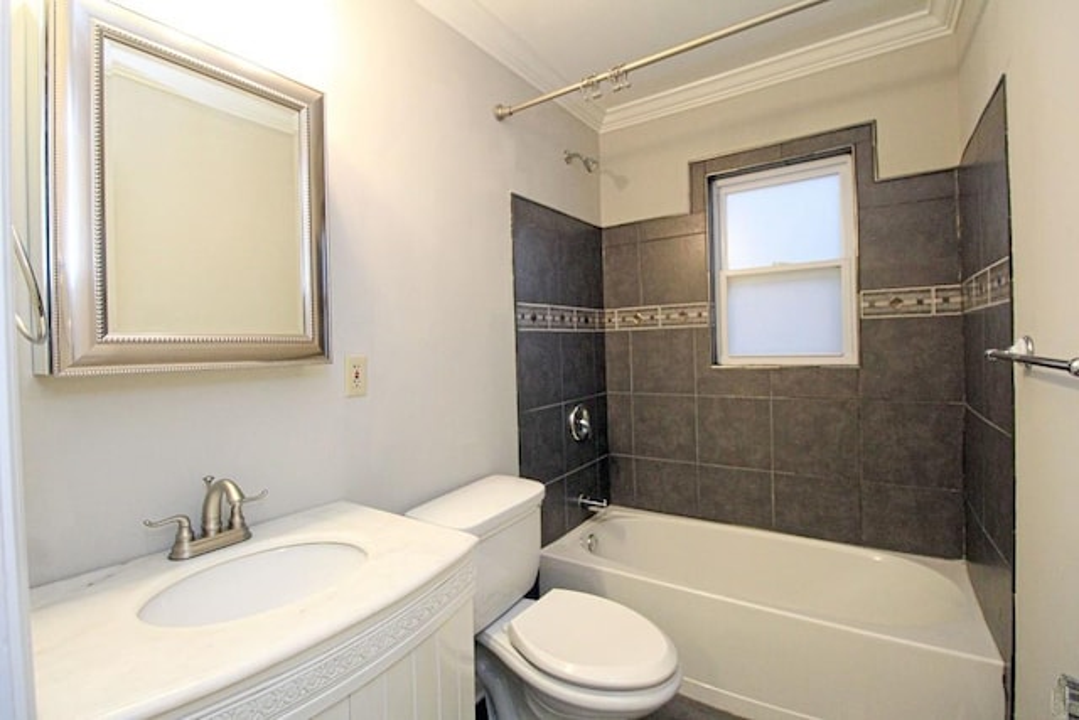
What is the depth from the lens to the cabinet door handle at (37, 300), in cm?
81.4
